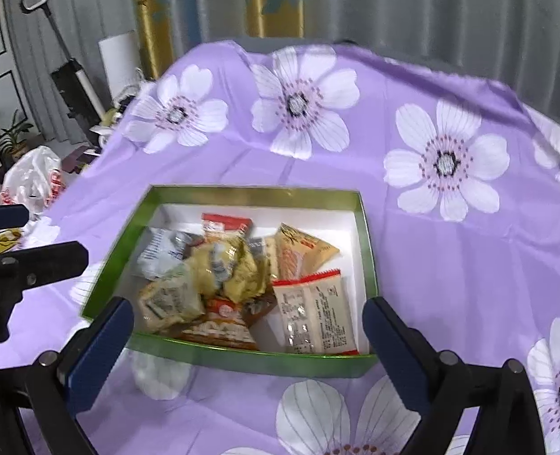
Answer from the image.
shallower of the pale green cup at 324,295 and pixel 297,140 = can't see any pale green cup
orange packet position in the image = 302,250
